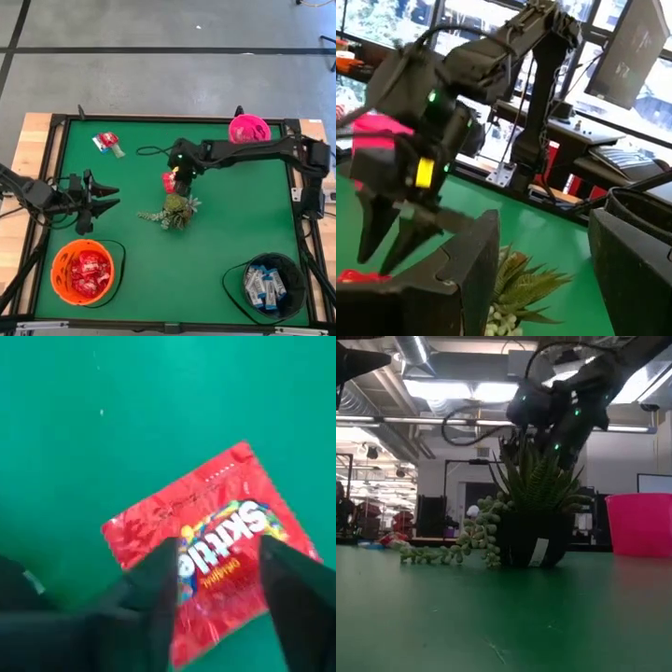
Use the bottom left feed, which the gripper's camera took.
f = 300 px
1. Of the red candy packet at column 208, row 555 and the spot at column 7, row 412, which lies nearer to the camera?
the red candy packet at column 208, row 555
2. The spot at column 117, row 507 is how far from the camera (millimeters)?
158 millimeters
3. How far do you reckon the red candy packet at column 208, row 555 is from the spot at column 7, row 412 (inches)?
5.6 inches
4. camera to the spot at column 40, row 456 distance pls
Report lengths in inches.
6.6 inches
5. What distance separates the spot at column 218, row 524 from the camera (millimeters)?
112 millimeters
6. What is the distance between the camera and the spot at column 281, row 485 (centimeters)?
14.7 centimeters
